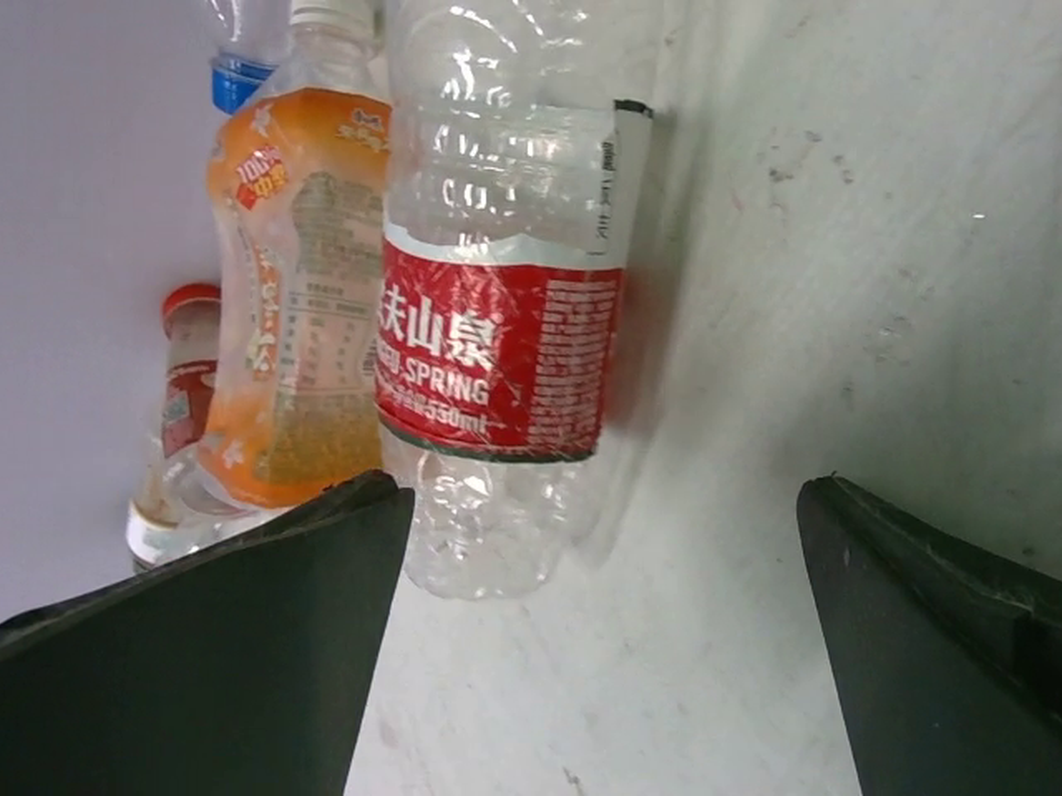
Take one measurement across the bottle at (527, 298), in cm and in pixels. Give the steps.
Real size ~ 5.8 cm
Opposite edges: (384, 294), (618, 301)
Size in pixels = sqrt((618 - 384)**2 + (301 - 294)**2) = 234 px
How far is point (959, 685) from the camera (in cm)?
8.2
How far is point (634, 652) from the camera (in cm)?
20.0
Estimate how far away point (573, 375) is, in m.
0.17
